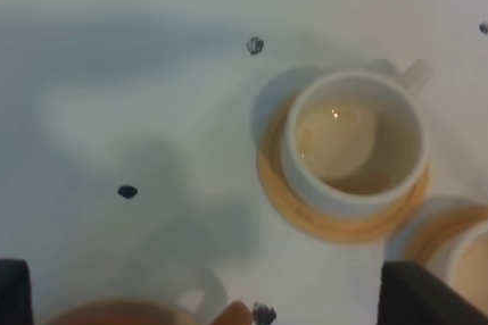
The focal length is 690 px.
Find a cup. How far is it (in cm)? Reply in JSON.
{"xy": [354, 148], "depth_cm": 30.1}
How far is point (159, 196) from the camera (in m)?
0.306
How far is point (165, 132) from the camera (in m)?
0.314
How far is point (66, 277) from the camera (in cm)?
29.8
